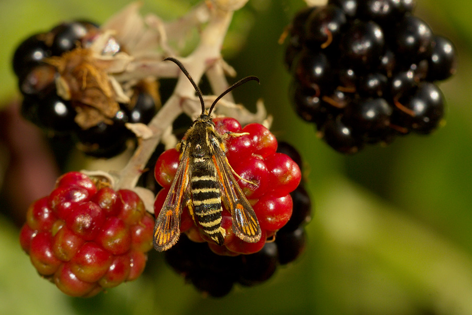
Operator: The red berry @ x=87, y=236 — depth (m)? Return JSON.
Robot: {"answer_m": 0.060}
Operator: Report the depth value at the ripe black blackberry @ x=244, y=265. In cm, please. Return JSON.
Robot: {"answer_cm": 6.9}
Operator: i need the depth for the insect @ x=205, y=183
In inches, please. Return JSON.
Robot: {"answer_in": 2.3}
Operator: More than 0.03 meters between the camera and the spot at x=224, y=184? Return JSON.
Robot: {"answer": true}
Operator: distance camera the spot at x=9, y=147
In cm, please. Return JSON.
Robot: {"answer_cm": 9.3}
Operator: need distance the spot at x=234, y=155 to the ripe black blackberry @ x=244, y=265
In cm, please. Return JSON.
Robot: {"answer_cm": 1.5}
